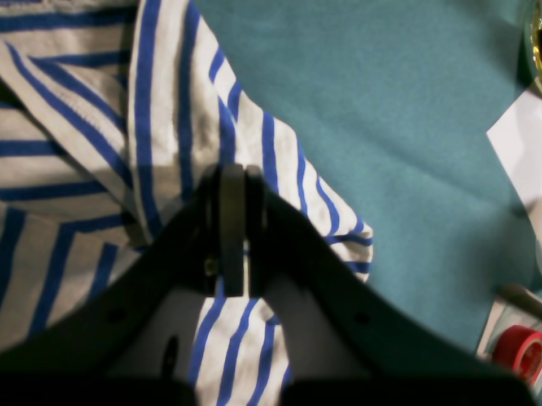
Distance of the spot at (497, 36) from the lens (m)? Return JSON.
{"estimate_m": 0.230}

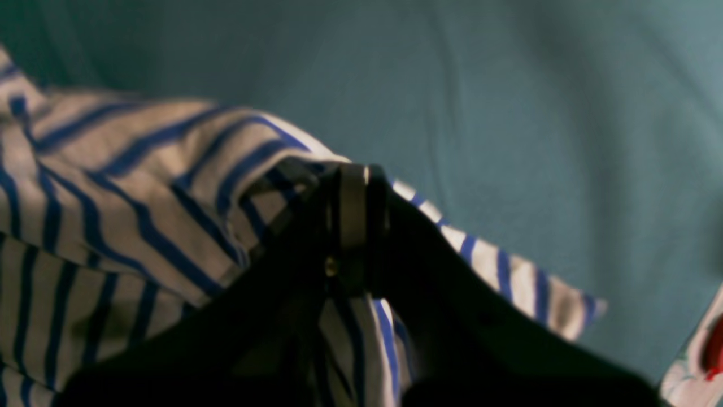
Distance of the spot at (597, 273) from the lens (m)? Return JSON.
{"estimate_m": 0.182}

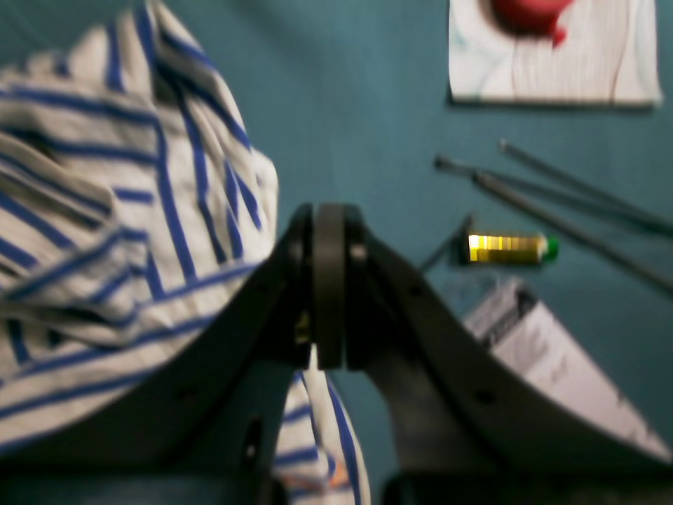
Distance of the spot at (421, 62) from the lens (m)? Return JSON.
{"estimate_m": 0.206}

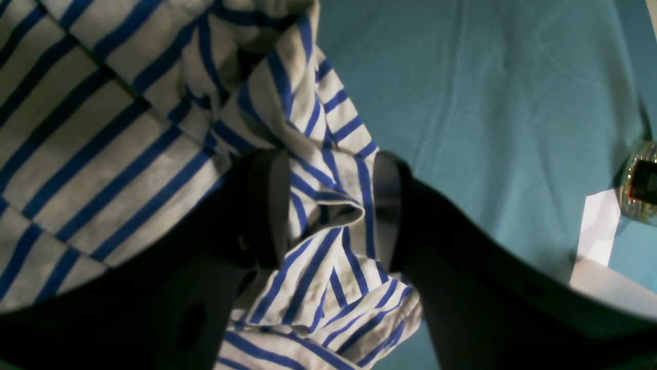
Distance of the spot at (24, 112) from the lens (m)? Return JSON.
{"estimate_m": 0.116}

